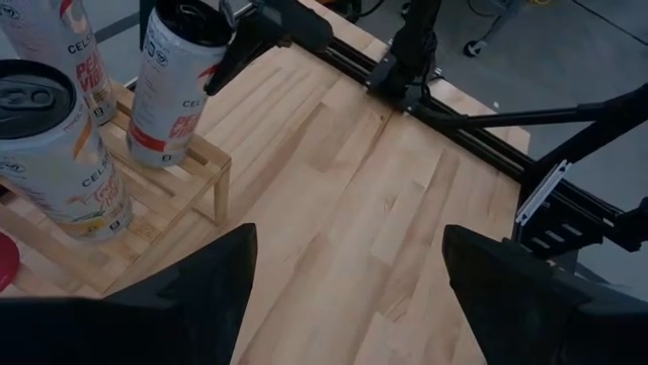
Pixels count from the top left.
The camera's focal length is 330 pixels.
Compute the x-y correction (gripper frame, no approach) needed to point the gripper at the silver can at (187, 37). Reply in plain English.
In its own frame, the gripper should go toward the silver can at (187, 37) by 4.3 inches left and 3.0 inches up.

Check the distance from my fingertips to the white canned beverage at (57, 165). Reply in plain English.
The gap from the gripper tips to the white canned beverage at (57, 165) is around 7.3 inches.

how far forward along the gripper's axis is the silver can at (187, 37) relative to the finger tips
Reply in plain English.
Counting only the direction the gripper points, the silver can at (187, 37) is ahead of the jaw tips by 6.1 inches.

